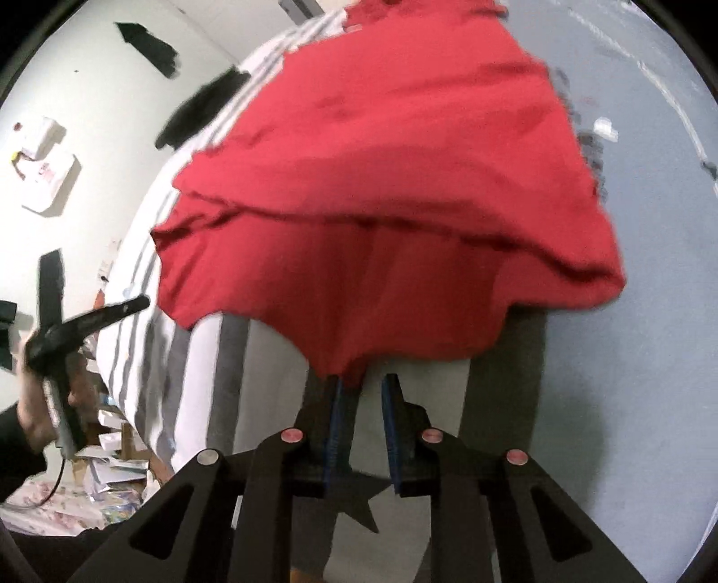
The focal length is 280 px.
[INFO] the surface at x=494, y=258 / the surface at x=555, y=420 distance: 9 cm.
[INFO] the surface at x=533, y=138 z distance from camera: 13 cm.
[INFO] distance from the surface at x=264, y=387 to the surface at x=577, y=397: 21 cm.
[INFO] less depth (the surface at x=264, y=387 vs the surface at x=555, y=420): The surface at x=555, y=420.
